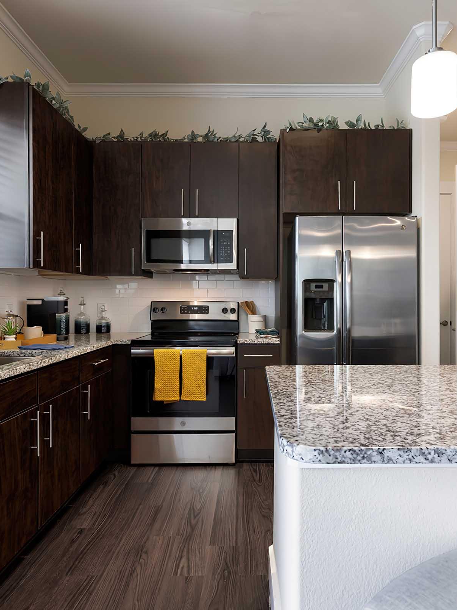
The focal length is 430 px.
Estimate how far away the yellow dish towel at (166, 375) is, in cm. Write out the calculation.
Endpoints: (167, 348), (166, 402)
Physical size ≈ 36.5 cm
Apparent size = √((167 − 166)² + (402 − 348)²) = 54 px
Depth = focal length × physical size / apparent size = 430 × 36.5 / 54 = 290.6 cm
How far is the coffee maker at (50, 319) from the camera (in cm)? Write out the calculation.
Endpoints: (58, 295), (58, 340)
Physical size ≈ 31.0 cm
Apparent size = 340 − 295 = 45 px
Depth = focal length × physical size / apparent size = 430 × 31.0 / 45 = 296.2 cm
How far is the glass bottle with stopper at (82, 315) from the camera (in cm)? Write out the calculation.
Endpoints: (82, 297), (82, 334)
Physical size ≈ 29.0 cm
Apparent size = 334 − 297 = 37 px
Depth = focal length × physical size / apparent size = 430 × 29.0 / 37 = 337.0 cm
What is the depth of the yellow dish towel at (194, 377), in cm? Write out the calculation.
Endpoints: (194, 348), (193, 400)
Physical size ≈ 35.2 cm
Apparent size = √((194 − 193)² + (400 − 348)²) = 52 px
Depth = focal length × physical size / apparent size = 430 × 35.2 / 52 = 291.1 cm
